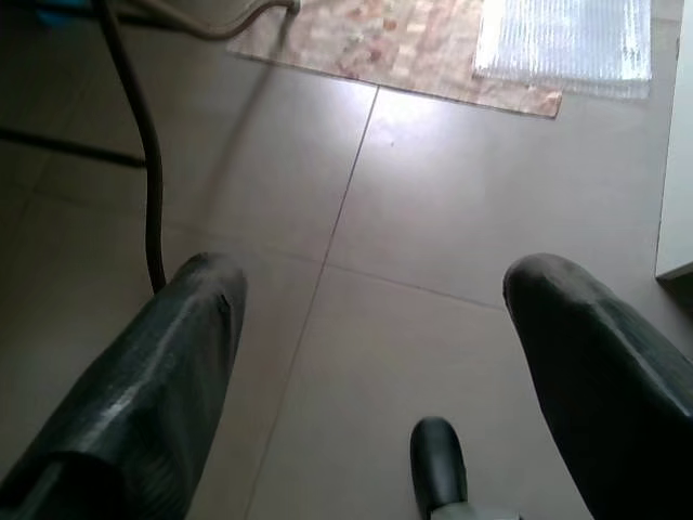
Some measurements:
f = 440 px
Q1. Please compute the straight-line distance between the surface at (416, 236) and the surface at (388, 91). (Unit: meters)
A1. 0.28 m

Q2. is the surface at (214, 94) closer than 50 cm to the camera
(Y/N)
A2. N

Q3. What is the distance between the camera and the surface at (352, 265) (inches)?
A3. 28 in

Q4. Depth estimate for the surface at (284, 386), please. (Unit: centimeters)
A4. 67 cm

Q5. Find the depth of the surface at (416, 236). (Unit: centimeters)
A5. 71 cm

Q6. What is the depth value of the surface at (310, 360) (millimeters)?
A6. 679 mm

